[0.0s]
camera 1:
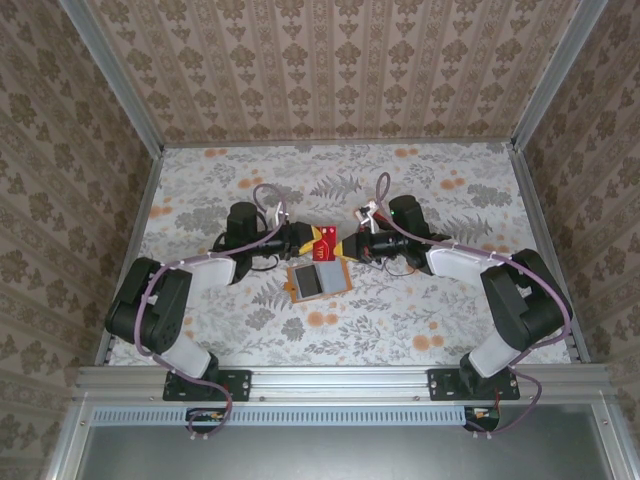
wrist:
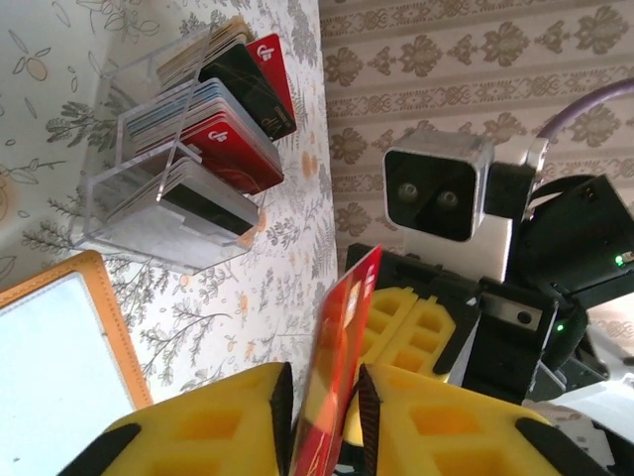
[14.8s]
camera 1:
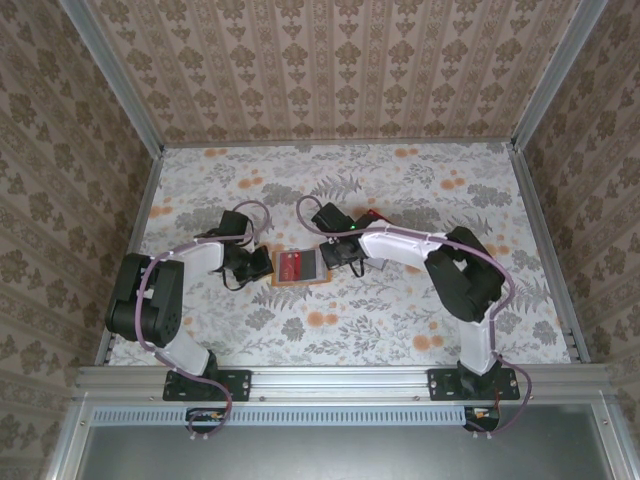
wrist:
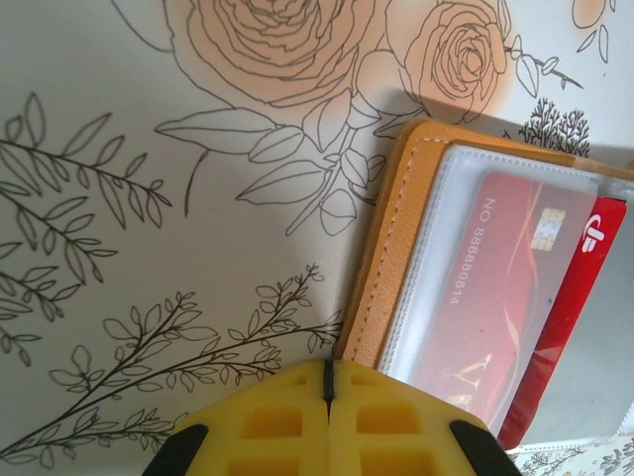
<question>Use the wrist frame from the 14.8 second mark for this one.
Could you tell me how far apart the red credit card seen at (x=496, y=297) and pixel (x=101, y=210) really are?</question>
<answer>3.7in.</answer>
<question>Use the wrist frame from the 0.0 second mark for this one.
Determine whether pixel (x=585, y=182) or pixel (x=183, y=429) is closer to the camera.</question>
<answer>Pixel (x=183, y=429).</answer>
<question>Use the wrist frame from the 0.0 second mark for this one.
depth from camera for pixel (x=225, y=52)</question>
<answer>7.6in.</answer>
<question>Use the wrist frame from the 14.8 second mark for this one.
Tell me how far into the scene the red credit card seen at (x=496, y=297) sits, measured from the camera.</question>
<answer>4.0in.</answer>
